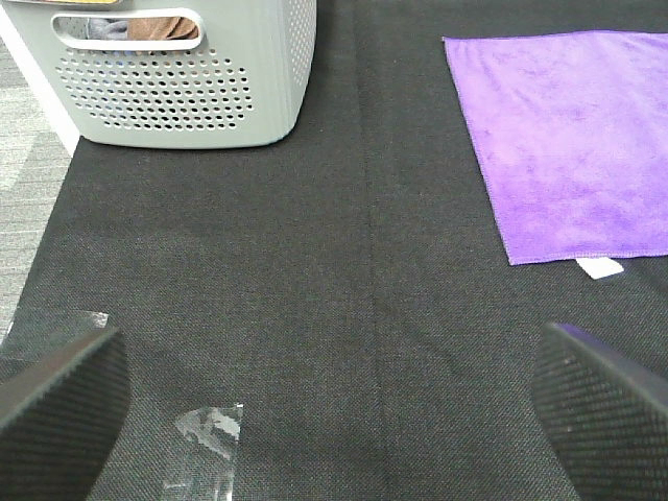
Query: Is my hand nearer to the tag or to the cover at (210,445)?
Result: cover
